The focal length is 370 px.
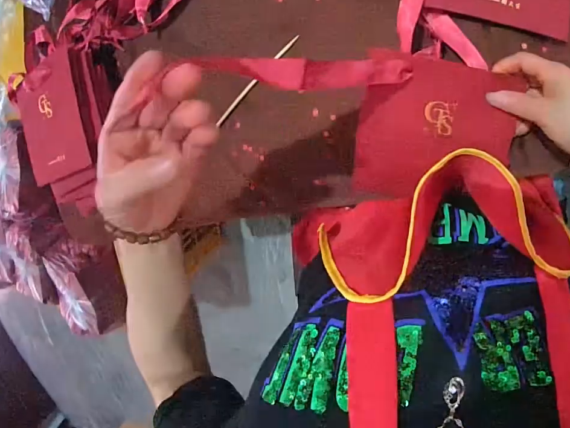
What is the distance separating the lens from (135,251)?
0.936 feet

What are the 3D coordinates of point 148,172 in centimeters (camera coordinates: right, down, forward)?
(-8.2, -2.3, 21.0)

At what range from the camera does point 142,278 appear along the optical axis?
295mm

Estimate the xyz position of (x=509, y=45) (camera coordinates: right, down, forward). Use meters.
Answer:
(0.194, -0.160, 0.269)

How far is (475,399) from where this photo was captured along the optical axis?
142mm

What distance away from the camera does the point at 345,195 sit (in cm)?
35.5

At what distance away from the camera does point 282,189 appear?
0.38 meters

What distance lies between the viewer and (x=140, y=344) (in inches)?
12.57

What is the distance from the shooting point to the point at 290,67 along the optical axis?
22.1cm

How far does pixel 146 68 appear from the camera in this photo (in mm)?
168

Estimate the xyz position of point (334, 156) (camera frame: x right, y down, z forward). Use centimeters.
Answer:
(4.6, -5.4, 34.8)

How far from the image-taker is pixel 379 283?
0.662 ft

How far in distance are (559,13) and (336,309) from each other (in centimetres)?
31.5
